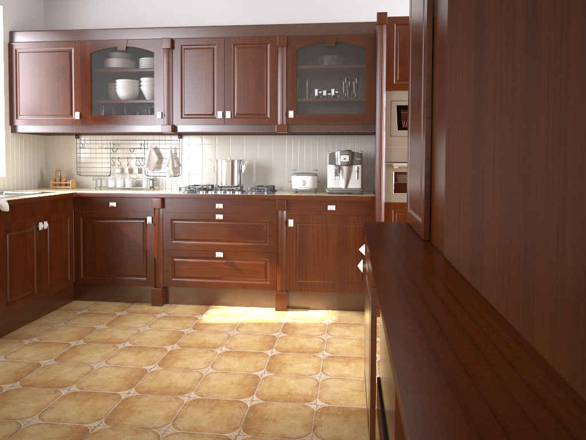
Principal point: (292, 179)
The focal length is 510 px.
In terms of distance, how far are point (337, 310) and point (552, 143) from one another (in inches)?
97.3

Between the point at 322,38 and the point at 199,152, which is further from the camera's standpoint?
the point at 199,152

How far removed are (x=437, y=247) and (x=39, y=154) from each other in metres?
3.81

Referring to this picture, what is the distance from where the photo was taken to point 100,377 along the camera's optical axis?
2447 mm

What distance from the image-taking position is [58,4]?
14.1 feet

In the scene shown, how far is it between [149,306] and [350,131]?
1.91m

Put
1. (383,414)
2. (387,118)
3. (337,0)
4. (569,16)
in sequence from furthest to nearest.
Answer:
(337,0)
(387,118)
(383,414)
(569,16)

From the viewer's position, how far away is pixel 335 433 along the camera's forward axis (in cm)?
195

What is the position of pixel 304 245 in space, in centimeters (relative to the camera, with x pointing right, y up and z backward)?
(8, -46, -354)

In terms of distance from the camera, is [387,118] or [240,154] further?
[240,154]

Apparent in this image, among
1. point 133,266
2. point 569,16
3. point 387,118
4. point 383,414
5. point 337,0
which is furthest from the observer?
point 337,0

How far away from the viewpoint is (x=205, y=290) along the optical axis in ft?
12.0

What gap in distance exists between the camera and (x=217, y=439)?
191cm

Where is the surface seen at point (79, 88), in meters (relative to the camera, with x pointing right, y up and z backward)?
(-1.61, 0.69, -3.81)

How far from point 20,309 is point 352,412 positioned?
7.28ft

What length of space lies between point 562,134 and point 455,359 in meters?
0.91

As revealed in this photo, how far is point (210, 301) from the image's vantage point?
3659mm

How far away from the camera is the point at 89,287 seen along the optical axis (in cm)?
376

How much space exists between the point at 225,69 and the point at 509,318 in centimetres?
281

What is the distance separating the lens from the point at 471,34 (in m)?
1.35

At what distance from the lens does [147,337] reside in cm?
300

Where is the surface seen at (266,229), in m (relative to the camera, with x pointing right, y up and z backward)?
(-0.19, -0.35, -3.58)

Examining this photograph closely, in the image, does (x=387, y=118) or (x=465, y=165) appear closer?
(x=465, y=165)
